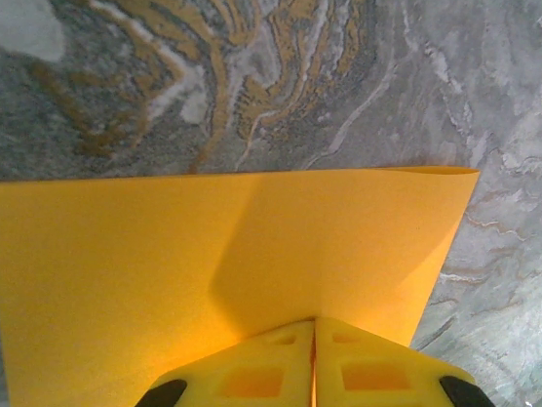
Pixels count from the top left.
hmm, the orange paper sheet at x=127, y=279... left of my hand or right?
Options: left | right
left
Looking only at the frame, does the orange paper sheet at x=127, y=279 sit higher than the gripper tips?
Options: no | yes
yes
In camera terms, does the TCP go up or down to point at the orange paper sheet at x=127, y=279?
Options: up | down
up
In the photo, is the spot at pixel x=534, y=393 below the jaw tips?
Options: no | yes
yes
